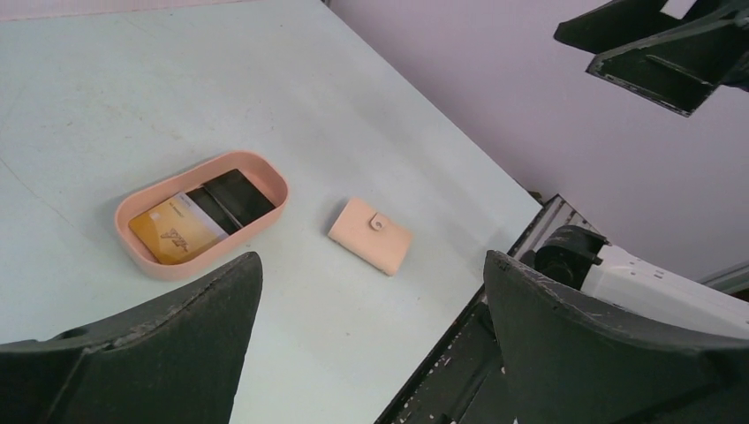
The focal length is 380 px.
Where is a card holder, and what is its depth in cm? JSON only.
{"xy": [365, 231], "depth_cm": 51.8}
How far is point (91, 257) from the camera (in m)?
0.39
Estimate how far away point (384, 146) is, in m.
0.67
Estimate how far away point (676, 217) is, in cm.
69.1
